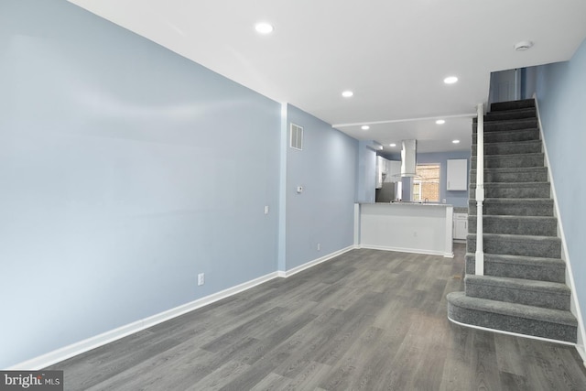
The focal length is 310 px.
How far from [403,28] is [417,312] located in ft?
9.30

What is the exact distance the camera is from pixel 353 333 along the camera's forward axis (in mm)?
2893

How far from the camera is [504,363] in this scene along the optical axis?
2.42 m

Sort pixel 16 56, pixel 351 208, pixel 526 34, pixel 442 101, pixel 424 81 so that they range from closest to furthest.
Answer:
pixel 16 56
pixel 526 34
pixel 424 81
pixel 442 101
pixel 351 208

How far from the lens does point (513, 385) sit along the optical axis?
2.13 m

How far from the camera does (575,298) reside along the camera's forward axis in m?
2.75

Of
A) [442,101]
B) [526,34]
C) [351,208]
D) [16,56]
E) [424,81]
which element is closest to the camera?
[16,56]

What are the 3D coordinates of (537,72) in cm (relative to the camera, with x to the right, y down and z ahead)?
(389, -195, 497)

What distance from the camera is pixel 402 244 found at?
705 cm

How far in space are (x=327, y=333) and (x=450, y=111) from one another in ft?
13.1

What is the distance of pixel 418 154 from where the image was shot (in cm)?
966

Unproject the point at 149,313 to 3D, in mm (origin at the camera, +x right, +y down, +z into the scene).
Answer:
(-1341, 1105, 2920)

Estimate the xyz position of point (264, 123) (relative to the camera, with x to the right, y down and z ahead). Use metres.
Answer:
(-0.41, -1.02, 4.41)

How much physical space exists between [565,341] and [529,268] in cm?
74

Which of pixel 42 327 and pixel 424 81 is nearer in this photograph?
pixel 42 327

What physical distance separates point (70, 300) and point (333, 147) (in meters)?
5.01

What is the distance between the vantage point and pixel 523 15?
237cm

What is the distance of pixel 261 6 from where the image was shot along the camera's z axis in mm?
2314

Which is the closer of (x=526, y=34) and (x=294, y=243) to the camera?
(x=526, y=34)

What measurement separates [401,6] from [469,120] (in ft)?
12.5

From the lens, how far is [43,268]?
7.20 feet

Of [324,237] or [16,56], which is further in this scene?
[324,237]

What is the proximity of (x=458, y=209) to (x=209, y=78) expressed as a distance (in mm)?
7489
